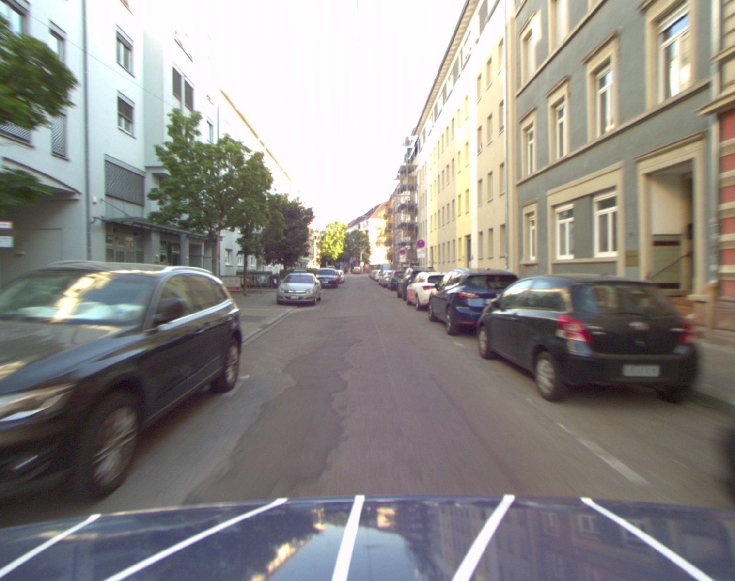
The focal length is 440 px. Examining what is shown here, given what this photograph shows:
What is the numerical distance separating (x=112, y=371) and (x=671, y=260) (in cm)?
1117

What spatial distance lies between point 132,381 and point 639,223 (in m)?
10.8

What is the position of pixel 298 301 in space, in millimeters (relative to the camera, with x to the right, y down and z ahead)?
(-2967, 456, 18846)

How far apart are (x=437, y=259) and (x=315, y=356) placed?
28.7 m

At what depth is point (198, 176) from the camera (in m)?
17.1

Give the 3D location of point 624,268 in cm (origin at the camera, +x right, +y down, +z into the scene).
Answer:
(630, -56, 1092)

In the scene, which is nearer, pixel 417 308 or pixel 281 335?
pixel 281 335

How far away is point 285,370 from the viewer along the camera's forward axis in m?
7.57

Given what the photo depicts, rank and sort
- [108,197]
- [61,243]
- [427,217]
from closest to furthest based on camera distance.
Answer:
[61,243], [108,197], [427,217]

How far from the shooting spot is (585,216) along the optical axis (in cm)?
1279

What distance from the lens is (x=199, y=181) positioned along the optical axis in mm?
16091

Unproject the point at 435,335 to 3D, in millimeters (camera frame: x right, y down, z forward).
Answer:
(1572, 1029, 10273)

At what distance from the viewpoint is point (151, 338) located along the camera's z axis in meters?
3.85

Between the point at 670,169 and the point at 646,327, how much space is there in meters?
6.63

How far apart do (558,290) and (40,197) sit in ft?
25.3

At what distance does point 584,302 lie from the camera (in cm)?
503

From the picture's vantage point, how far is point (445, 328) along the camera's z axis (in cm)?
1081

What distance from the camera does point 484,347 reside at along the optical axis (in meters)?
7.54

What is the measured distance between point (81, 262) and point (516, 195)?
56.5 feet

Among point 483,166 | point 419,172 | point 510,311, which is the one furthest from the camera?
point 419,172

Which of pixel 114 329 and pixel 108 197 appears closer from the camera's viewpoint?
pixel 114 329

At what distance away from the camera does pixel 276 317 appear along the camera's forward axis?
15368mm

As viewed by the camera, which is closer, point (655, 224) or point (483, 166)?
point (655, 224)
